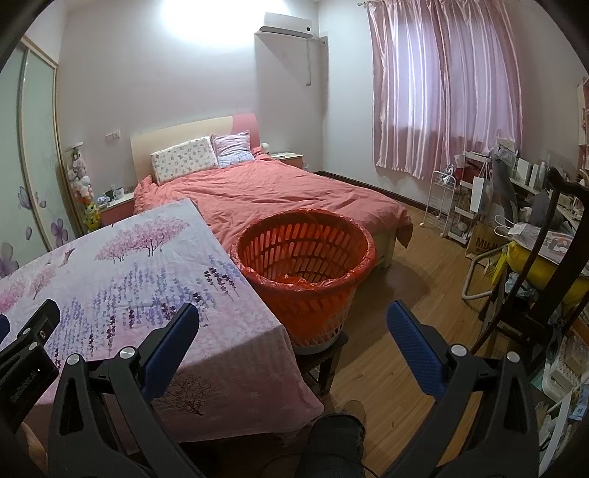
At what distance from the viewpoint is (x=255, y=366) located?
0.235m

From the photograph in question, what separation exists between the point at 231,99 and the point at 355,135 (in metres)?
1.615

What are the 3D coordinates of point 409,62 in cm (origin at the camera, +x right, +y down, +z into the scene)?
(118.2, -183.9, 157.6)

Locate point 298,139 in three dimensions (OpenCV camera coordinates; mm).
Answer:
(49, -1389, 2924)

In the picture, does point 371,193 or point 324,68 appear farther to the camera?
point 324,68

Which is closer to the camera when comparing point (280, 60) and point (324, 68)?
point (280, 60)

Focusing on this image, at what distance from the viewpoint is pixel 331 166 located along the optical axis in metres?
3.220

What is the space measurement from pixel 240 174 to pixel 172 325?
1.917 metres

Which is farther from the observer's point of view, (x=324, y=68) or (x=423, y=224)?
(x=324, y=68)

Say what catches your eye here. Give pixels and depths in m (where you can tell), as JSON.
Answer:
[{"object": "coral duvet", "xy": [279, 191], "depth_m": 1.434}, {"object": "orange slatted basket", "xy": [305, 254], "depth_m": 0.577}, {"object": "wire rack", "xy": [441, 199]}, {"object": "chair", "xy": [557, 283]}]

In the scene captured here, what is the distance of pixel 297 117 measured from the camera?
2770 mm

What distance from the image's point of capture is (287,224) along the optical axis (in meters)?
0.543

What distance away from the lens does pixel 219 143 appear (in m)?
2.190

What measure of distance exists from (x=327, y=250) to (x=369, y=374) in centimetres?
64.7

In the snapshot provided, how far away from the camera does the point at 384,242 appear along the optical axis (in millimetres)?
1297

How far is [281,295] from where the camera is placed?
315mm

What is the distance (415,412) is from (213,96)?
3.050 metres

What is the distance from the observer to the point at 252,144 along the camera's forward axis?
2.456 m
